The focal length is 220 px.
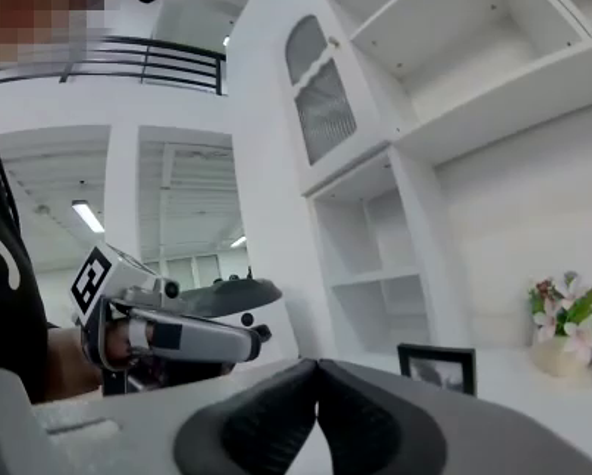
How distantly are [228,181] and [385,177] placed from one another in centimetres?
293.9

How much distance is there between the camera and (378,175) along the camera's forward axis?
0.531m

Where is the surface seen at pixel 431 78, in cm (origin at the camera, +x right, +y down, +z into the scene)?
(39.2, -48.6, 51.7)

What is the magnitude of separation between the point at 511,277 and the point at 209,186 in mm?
3383

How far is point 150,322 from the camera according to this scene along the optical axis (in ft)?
0.471

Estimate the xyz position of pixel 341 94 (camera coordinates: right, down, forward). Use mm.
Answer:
(105, -353, 489)

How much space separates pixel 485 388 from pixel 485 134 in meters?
0.548

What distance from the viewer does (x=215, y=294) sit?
0.819 meters

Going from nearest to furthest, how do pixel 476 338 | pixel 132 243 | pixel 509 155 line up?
pixel 509 155
pixel 476 338
pixel 132 243

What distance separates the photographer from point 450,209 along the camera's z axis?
1.737 feet

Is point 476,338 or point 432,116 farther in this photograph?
point 476,338

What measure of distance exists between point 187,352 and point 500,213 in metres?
0.663

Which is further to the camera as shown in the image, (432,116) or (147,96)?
(147,96)

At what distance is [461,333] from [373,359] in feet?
0.833

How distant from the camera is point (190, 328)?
13.9 centimetres

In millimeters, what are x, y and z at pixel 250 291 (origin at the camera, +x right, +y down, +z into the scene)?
(-191, 224, 901)

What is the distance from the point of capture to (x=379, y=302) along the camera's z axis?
680 mm

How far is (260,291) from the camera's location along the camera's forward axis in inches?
36.72

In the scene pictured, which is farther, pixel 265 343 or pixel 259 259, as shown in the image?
pixel 259 259

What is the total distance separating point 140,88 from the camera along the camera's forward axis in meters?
1.528

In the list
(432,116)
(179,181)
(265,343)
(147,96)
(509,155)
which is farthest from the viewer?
(179,181)

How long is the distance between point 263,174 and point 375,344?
1181 mm

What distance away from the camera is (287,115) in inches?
26.87
